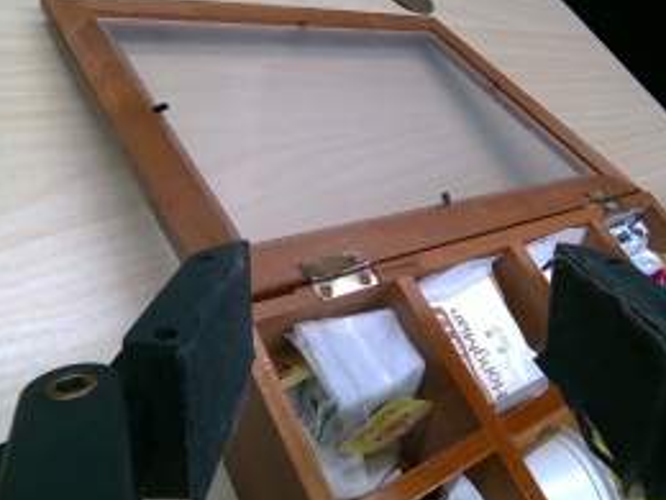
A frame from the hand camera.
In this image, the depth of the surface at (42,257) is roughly 20 centimetres.
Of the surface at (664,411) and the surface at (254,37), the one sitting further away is the surface at (254,37).
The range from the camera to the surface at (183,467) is 7 centimetres.
